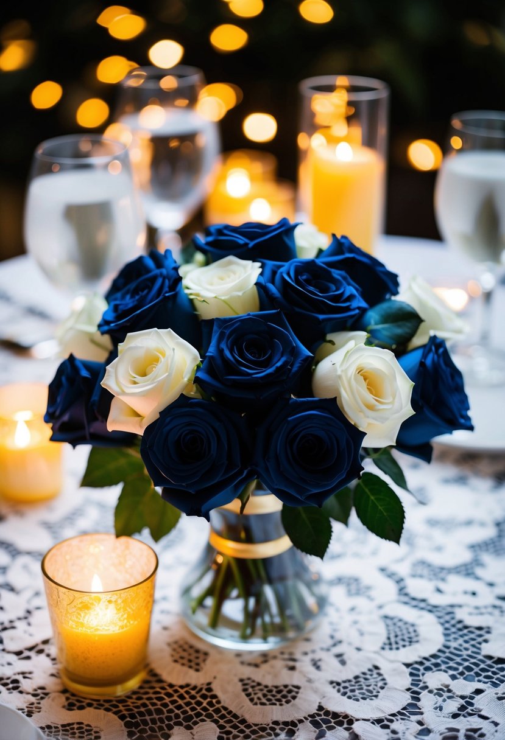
Is the clear glass vase @ (251, 580) or is the rose bouquet the farther one from the camera?
Answer: The clear glass vase.
What's the distance from my viewpoint to the stemmed glass @ (168, 141) in cm? No need to be exact. Spell it out.
Answer: One hundred thirteen centimetres.
The tea light candle @ (100, 610) closer than 40 centimetres to the lens?
Answer: No.
